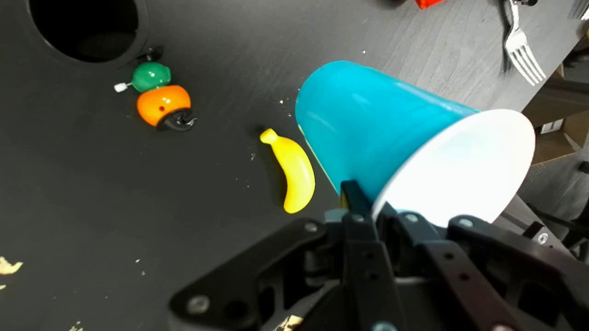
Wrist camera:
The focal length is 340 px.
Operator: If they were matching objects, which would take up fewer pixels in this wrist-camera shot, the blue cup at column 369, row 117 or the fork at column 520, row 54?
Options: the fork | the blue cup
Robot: the fork
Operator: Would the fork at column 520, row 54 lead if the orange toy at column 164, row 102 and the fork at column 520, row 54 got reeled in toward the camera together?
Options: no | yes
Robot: no
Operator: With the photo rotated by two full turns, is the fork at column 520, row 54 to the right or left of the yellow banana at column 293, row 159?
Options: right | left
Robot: right
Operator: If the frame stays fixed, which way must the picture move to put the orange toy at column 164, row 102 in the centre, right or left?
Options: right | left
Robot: right
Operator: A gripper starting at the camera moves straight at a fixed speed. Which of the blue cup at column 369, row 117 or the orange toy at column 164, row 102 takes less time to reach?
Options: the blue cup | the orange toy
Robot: the blue cup
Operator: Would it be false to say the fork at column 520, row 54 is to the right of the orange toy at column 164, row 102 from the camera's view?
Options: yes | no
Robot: no
